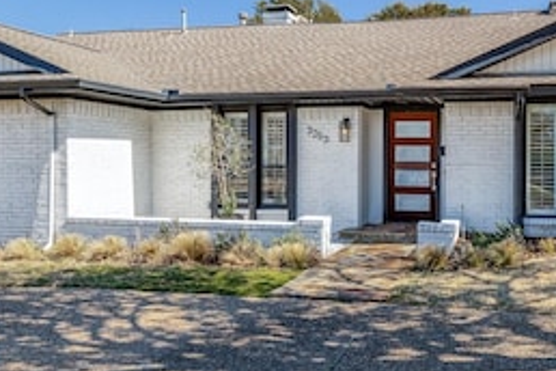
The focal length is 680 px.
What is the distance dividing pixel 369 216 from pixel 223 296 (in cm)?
599

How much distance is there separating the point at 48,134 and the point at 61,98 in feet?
2.32

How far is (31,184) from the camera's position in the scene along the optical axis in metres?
13.1

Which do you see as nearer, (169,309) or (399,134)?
(169,309)

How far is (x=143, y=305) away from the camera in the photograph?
8560 mm

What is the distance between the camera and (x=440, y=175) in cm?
1331

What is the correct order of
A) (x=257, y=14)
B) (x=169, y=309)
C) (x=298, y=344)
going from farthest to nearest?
1. (x=257, y=14)
2. (x=169, y=309)
3. (x=298, y=344)

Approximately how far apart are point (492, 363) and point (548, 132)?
7.53 meters

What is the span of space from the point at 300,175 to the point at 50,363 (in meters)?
8.03

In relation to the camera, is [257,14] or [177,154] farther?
[257,14]

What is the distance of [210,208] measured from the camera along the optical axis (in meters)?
14.8

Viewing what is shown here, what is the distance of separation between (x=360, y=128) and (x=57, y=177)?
5834 mm

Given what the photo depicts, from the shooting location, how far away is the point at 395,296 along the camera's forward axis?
28.0ft

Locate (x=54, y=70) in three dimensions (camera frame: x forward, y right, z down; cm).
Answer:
(1278, -403, -216)

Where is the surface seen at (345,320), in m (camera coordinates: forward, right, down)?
(7.58, 0.77, 1.45)

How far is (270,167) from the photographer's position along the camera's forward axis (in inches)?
564

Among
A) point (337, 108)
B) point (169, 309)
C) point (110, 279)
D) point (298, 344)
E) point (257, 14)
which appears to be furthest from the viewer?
point (257, 14)

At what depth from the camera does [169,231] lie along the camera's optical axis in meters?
12.2

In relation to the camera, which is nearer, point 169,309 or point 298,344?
point 298,344

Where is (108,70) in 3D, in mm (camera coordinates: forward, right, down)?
(14421, -3474, -2457)

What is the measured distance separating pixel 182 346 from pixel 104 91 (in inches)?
286

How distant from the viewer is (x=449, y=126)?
1300cm

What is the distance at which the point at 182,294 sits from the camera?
9090 millimetres
